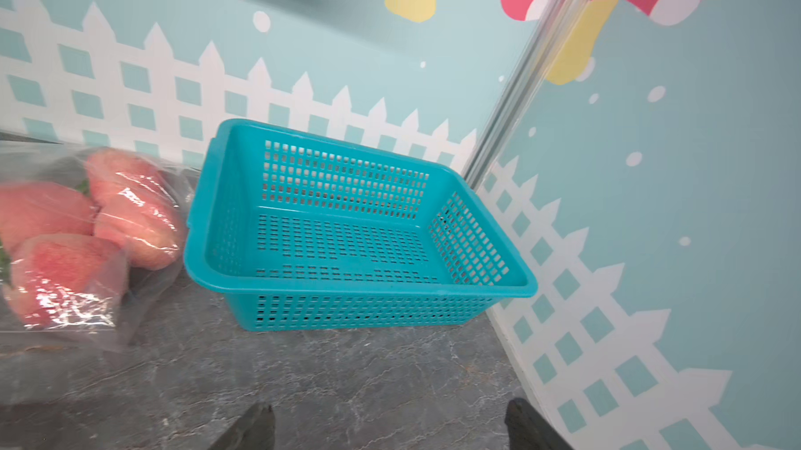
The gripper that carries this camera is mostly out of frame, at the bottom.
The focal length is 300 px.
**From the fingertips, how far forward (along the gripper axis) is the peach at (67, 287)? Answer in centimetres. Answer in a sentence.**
Counting only the direction the gripper points, the peach at (67, 287) is ahead of the jaw tips by 12 centimetres.

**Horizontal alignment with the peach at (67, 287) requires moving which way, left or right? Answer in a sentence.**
The peach at (67, 287) lies to the gripper's left.

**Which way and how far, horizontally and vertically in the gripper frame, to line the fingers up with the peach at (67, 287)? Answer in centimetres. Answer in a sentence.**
The in-plane displacement from the gripper axis to the peach at (67, 287) amounts to 24 centimetres to the left and 3 centimetres down.

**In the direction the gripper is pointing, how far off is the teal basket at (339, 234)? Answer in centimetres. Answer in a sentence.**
To be level with the teal basket at (339, 234), the gripper must still advance 36 centimetres.

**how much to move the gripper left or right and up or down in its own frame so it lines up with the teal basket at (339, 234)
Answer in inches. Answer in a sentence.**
The sideways and vertical offset from the gripper's axis to the teal basket at (339, 234) is 3 inches to the left and 3 inches down.

